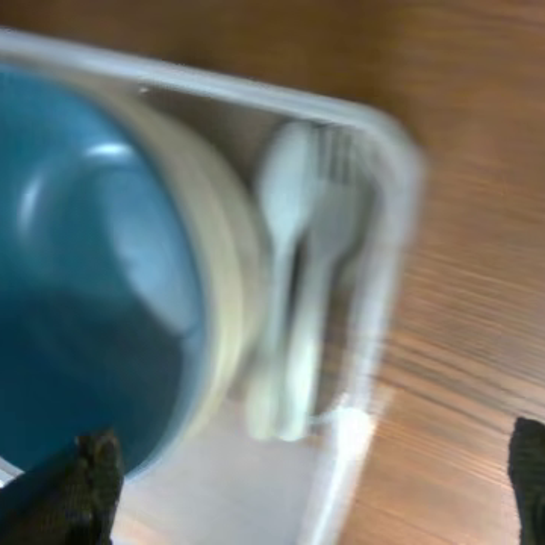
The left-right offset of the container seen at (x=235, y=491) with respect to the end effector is 4.2 centimeters to the left.
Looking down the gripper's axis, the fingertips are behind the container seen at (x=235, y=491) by 14.3 centimeters.
